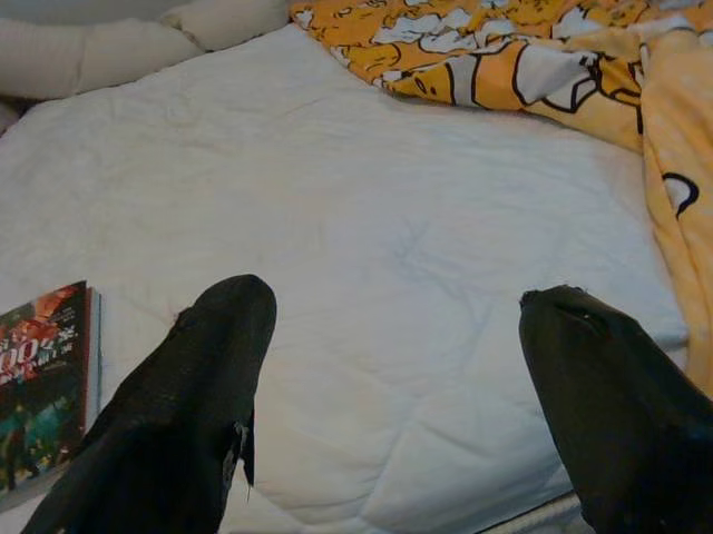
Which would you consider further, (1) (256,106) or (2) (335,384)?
(1) (256,106)

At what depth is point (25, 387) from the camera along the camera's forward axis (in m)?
0.376

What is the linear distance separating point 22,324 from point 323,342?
29.9 centimetres

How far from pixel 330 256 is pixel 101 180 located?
445 mm

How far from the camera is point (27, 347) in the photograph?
40.9 cm

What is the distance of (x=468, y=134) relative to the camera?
55.5 centimetres

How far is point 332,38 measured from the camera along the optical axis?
925mm

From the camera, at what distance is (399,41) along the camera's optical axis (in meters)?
0.829

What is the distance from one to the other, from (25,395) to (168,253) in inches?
7.31

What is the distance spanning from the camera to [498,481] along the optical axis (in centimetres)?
30.4

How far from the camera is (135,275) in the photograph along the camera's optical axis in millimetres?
478

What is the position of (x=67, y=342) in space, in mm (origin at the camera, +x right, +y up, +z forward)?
(-260, -64, 402)

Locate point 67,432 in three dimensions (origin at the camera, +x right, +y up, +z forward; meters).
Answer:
(-0.217, -0.121, 0.337)

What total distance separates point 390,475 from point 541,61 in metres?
0.492

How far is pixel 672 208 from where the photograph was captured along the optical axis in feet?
1.200

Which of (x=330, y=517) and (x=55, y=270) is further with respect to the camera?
(x=55, y=270)

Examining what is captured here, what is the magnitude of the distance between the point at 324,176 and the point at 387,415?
1.058ft

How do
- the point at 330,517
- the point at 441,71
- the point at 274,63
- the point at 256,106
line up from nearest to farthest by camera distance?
1. the point at 330,517
2. the point at 441,71
3. the point at 256,106
4. the point at 274,63

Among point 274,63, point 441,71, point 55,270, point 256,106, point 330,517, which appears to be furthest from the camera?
point 274,63

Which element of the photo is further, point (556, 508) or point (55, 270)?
point (55, 270)

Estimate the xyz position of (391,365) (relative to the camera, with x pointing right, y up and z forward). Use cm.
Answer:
(2.3, -7.2, 34.0)

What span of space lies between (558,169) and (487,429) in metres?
0.292

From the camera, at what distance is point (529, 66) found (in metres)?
0.544
